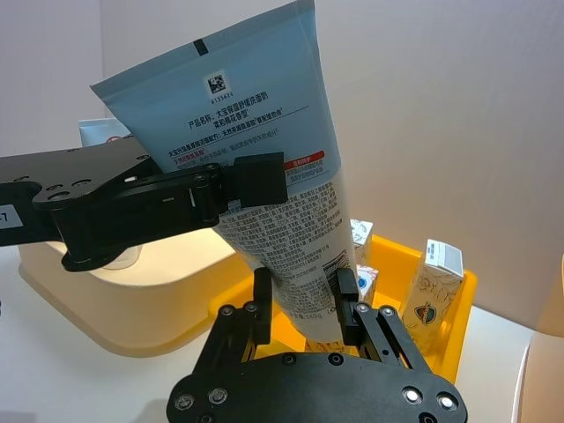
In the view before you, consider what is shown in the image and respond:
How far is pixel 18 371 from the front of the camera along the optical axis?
27.8 cm

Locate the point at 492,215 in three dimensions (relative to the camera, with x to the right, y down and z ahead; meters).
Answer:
(0.252, 0.005, 0.415)

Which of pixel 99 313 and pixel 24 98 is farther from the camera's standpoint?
pixel 24 98

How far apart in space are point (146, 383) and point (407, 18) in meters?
0.472

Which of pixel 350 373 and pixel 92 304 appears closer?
pixel 350 373

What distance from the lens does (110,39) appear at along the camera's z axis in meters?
0.724

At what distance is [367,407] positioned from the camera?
4.14 inches

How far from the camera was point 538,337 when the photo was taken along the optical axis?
0.351 meters

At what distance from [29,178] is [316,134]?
0.103 metres

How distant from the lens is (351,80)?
18.41 inches

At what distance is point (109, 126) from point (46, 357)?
0.227 meters

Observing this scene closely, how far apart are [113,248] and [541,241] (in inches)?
17.79

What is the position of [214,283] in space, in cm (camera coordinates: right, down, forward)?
(-6.4, 6.7, 32.5)

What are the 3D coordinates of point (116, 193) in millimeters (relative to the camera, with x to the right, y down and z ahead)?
(-54, -6, 112)

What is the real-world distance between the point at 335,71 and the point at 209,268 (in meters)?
0.326

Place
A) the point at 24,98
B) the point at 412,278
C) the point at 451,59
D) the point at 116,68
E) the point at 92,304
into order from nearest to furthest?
1. the point at 92,304
2. the point at 412,278
3. the point at 451,59
4. the point at 24,98
5. the point at 116,68

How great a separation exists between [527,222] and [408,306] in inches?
7.42

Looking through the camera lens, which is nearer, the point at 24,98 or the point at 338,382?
the point at 338,382

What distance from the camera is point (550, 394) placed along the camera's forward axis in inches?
9.43

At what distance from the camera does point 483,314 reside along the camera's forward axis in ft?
1.434

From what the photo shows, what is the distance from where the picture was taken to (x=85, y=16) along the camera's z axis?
67.9 cm

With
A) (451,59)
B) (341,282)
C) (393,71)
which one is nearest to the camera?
(341,282)

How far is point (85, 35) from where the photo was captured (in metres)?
0.693
